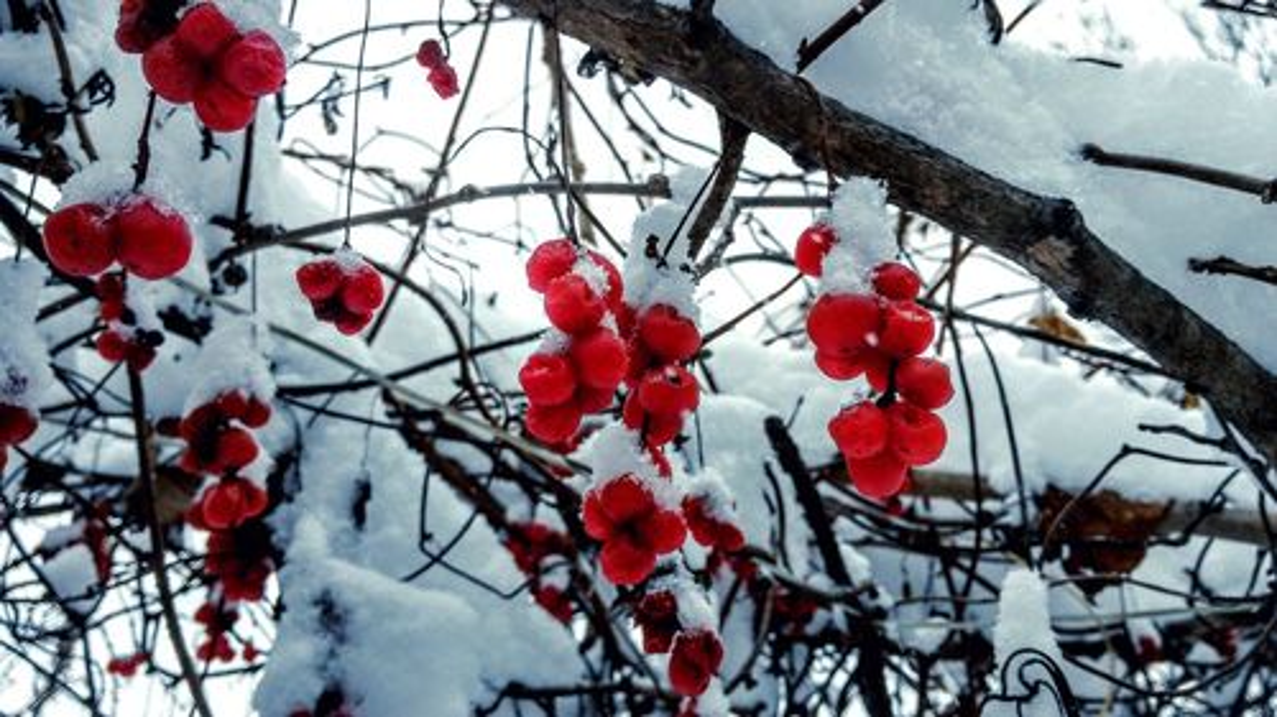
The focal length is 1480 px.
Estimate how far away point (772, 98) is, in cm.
22.1
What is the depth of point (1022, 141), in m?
0.247
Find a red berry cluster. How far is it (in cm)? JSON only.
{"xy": [884, 366], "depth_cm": 19.1}
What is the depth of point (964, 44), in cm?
25.3
